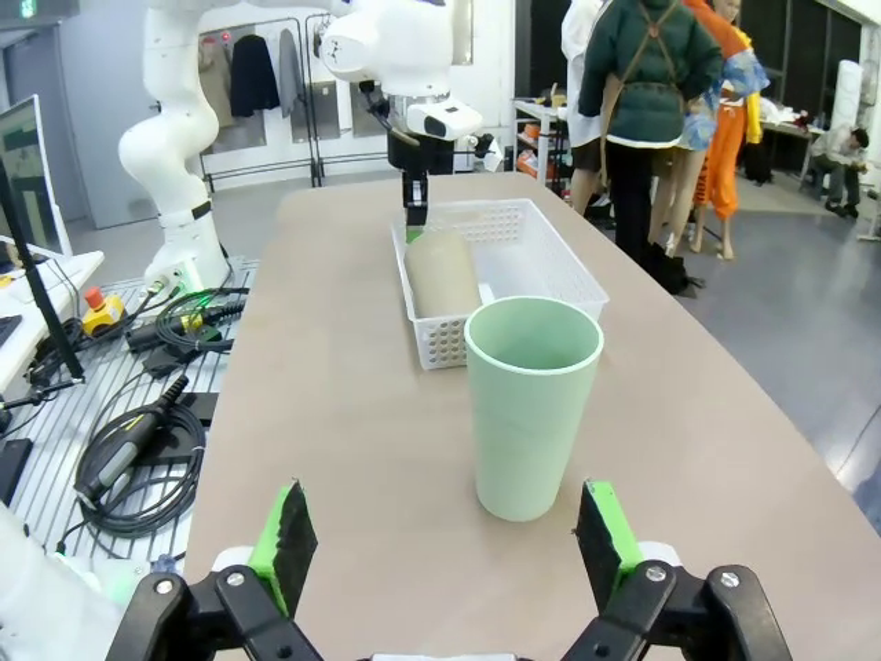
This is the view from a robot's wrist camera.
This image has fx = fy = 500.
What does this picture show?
It shows a robot workspace with a green cup and a white basket on a beige table, and a white robot arm reaching over the basket.
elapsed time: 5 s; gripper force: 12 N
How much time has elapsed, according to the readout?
The elapsed time is 5 seconds.
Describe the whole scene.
A long beige table holds a pale green cup and a white plastic basket with a beige cylindrical object inside, with the gripper's black and green fingers in the foreground. A white robot arm reaches down toward the basket from the far side. Cables lie on a metal surface to the left, and clothed figures stand in the background on the right.
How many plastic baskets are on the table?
One basket.
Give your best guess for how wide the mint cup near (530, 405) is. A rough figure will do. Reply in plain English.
0.07m
